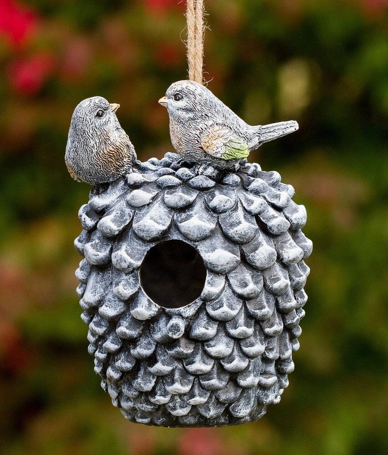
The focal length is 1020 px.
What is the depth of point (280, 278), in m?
0.661
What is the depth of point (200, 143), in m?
0.654
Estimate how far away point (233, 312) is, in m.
0.644
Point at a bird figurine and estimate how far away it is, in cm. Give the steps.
Pixel: (213, 127)
Edge pixels: (158, 102), (291, 132)
Apparent size = √((291 − 158)² + (132 − 102)²) = 136 px
Actual size ≈ 8.8 cm
Distance from the camera = focal length × actual size ÷ apparent size = 1020 × 8.8 ÷ 136 = 66.0 cm
